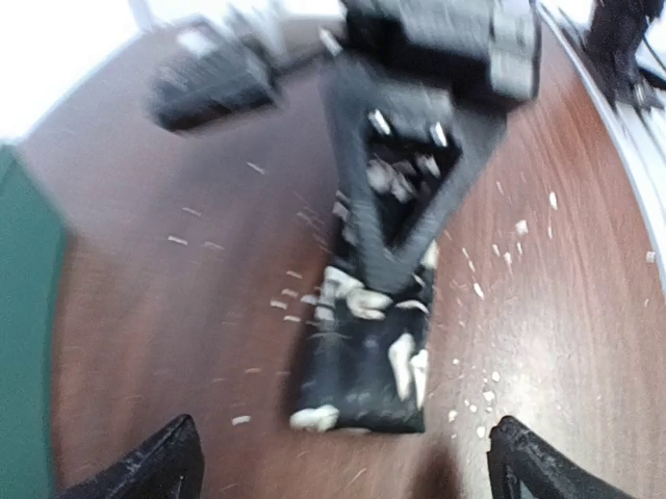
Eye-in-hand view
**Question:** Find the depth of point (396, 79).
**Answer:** About 10.7 centimetres.

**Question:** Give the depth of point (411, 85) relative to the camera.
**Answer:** About 10.7 centimetres.

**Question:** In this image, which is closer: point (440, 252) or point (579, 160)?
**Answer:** Point (440, 252).

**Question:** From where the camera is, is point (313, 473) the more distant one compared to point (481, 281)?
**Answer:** Nope.

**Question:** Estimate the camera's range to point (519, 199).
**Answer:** About 17.6 centimetres.

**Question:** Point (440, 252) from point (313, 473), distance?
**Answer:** About 11.3 centimetres.

